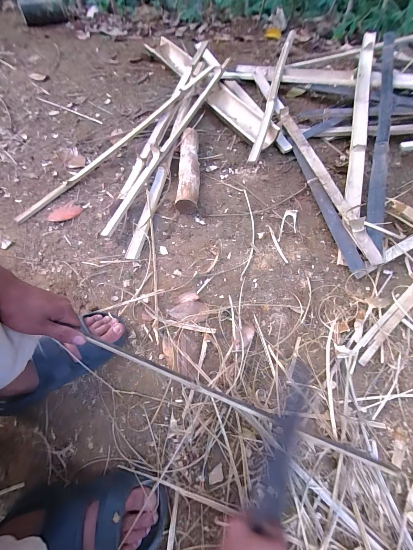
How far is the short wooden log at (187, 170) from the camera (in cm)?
72.1
